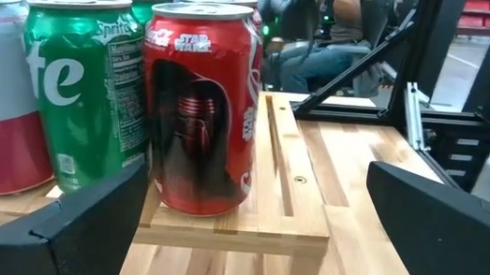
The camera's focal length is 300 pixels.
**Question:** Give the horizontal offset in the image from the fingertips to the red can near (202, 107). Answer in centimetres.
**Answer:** 2.5 left

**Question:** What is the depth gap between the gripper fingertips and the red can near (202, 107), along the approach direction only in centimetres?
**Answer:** 4.7

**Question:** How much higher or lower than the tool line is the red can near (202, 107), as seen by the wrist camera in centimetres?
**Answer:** 1.2 up

